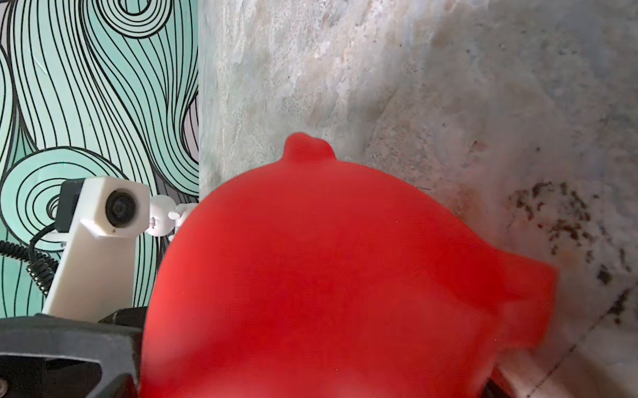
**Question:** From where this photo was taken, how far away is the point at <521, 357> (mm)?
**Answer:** 113 millimetres.

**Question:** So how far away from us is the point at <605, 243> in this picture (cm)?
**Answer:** 10 centimetres.

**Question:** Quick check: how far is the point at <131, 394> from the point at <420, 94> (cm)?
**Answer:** 13 centimetres.

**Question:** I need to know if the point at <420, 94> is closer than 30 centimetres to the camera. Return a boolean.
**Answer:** True

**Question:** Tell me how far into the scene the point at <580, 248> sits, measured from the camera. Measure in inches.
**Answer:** 4 inches.

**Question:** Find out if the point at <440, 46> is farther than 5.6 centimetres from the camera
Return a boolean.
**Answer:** True

